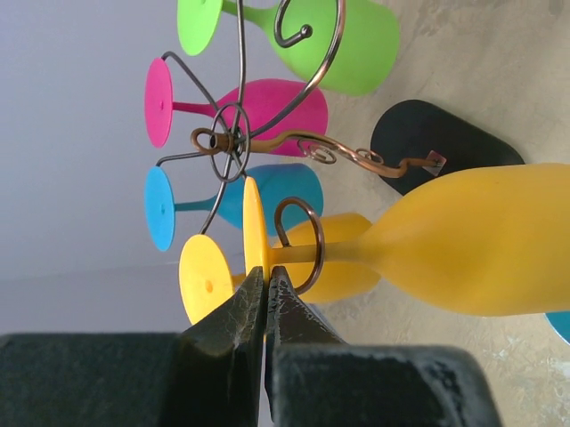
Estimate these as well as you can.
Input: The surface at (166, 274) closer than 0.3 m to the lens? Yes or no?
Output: No
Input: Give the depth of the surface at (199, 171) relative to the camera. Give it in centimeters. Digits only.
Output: 64.4
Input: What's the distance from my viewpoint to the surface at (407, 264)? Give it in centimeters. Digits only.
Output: 15.6
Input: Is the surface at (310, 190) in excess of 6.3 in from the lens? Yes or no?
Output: Yes
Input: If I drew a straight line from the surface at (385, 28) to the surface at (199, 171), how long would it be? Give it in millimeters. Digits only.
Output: 446
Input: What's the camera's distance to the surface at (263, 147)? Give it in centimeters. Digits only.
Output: 26.3
